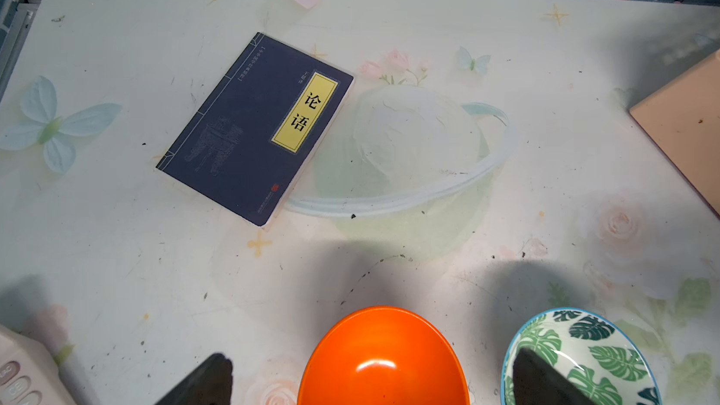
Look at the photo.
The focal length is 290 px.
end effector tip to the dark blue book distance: 266 mm
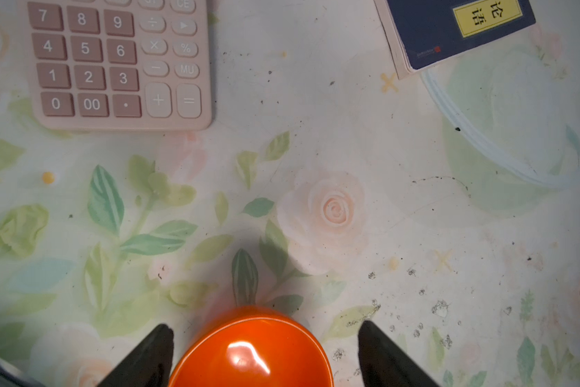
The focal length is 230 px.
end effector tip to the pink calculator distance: 182 mm
